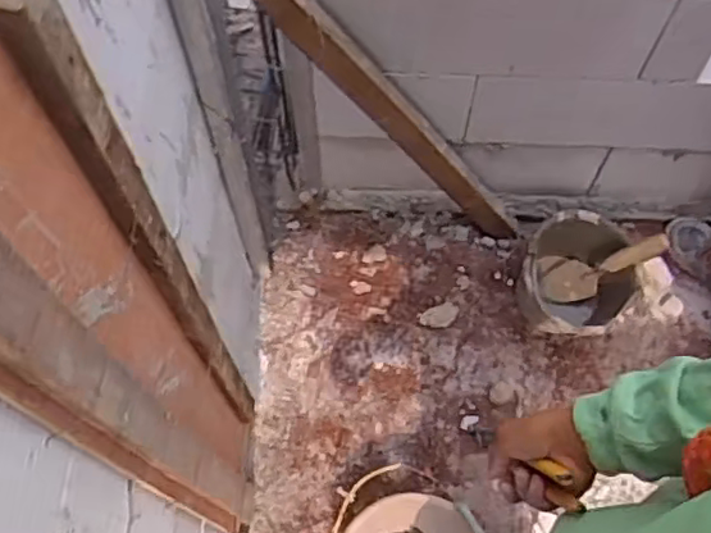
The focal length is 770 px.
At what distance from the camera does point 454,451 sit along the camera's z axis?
148.4 cm

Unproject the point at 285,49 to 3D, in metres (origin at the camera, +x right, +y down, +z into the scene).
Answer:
(-0.114, -0.351, 1.247)

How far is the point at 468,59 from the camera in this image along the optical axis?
126.5cm

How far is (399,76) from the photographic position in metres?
1.291

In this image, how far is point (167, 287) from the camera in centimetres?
86.8

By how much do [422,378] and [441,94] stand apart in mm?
556

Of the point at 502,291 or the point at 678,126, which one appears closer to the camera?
the point at 678,126

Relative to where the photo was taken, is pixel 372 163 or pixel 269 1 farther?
pixel 372 163

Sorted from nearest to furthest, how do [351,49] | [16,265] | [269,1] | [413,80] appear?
[16,265] < [269,1] < [351,49] < [413,80]

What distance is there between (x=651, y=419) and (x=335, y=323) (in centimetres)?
105.4

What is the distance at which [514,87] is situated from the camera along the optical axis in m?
1.325

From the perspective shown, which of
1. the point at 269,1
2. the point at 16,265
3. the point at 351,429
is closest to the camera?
the point at 16,265

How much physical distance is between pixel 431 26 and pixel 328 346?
0.678 metres

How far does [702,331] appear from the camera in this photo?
1571 millimetres

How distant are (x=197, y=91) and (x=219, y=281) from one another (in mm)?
524

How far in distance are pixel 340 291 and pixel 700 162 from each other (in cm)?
75.7

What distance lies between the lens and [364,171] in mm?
1606

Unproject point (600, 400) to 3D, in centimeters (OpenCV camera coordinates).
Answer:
(19.7, 10.8, 62.1)

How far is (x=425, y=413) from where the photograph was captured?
4.949ft

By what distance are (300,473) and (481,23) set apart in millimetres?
866

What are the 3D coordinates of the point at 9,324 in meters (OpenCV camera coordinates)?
(-0.209, 0.035, 0.466)

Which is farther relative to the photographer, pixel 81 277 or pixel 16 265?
pixel 81 277

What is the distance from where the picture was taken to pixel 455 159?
1.512 m
